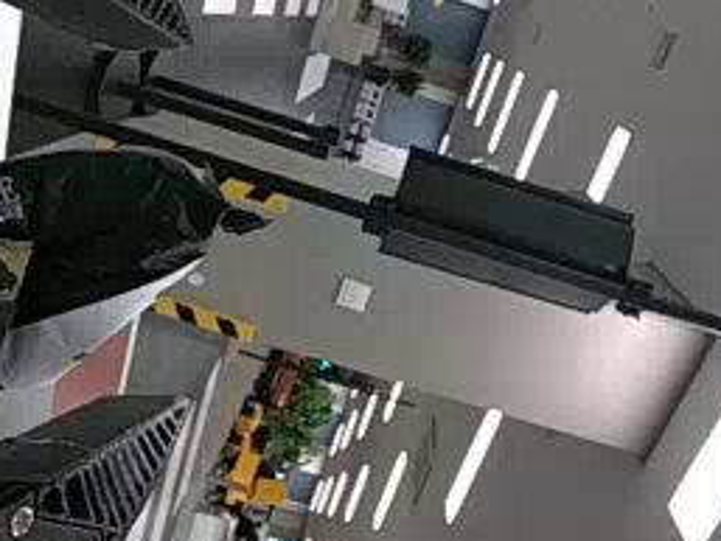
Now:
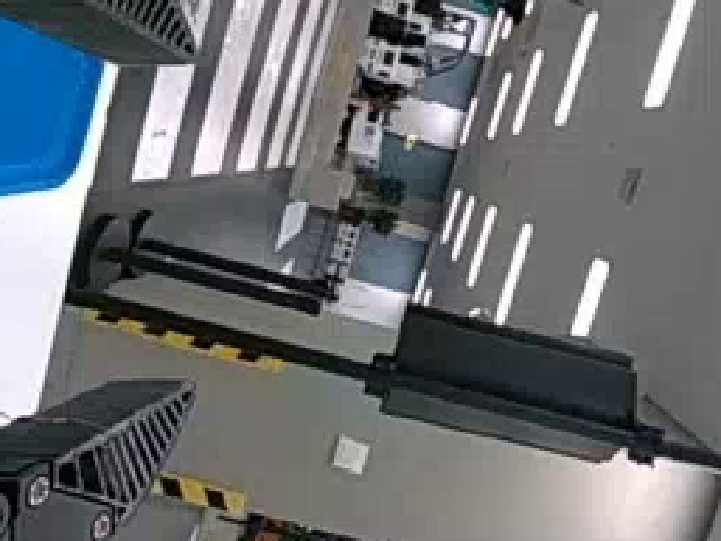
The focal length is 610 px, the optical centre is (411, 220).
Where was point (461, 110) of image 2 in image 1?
out of view
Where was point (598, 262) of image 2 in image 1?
[620, 131]
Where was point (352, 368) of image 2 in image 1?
[350, 206]
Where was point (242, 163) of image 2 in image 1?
[259, 7]
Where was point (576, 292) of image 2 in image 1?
[594, 161]
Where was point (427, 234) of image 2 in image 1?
[453, 97]
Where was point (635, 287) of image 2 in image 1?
[653, 157]
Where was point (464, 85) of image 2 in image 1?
out of view
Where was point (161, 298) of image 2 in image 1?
[172, 132]
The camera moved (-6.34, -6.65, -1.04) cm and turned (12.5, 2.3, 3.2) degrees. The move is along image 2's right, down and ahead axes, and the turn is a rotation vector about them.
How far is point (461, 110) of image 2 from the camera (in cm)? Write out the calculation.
Match in image 1: out of view, so can't triangulate
Estimated depth: about 1085.1 cm
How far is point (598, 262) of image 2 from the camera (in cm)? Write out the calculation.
Match in image 1: (620, 131)
Lens distortion: small
Without the rotation = (620, 131) rotated by (-12.5, -2.3, -3.2) degrees = (590, 254)
Disparity in x = 590 - 598 = -8 px, too small to triangulate
Estimated depth: about 445.2 cm
